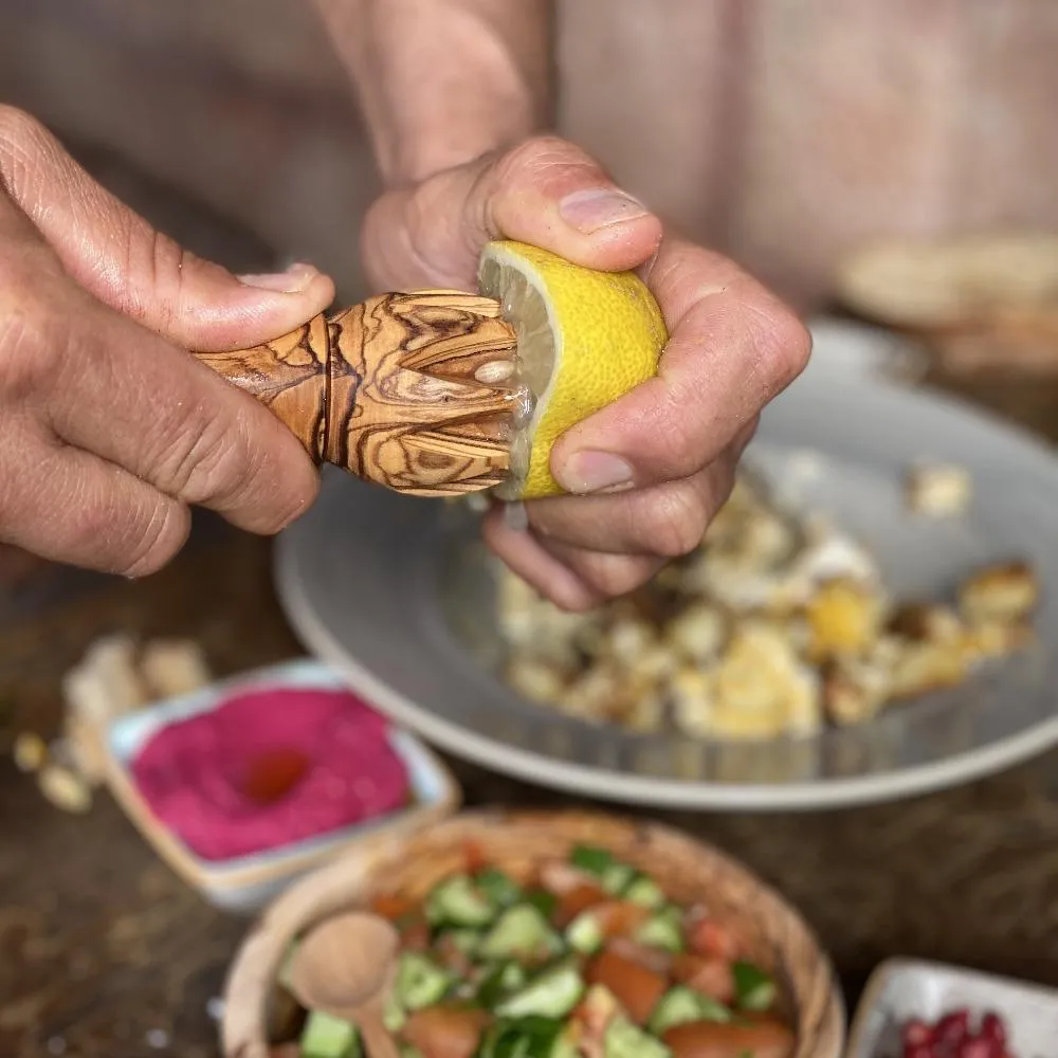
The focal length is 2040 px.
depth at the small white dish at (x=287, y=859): 62.3 centimeters
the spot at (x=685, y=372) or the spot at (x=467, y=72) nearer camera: the spot at (x=685, y=372)
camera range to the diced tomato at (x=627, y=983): 56.9 centimeters
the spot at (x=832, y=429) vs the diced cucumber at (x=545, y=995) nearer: the diced cucumber at (x=545, y=995)
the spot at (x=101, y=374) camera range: 45.9 centimeters
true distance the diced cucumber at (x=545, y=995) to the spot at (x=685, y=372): 17.9 centimeters
